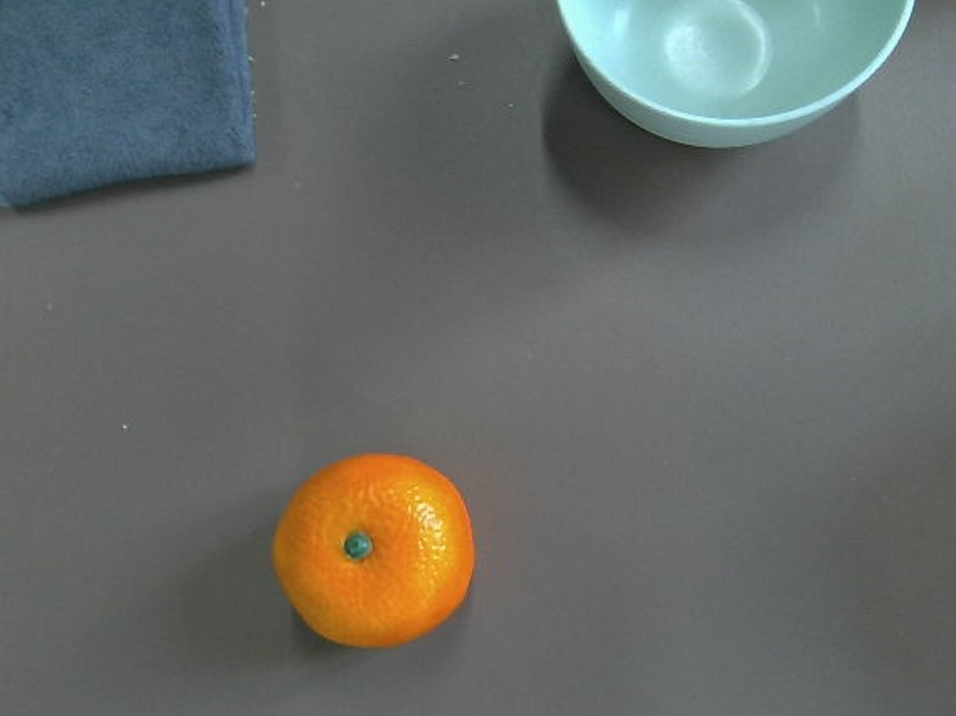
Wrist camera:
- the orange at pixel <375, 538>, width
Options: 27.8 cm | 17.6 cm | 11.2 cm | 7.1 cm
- 7.1 cm
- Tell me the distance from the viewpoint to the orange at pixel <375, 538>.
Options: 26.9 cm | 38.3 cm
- 26.9 cm
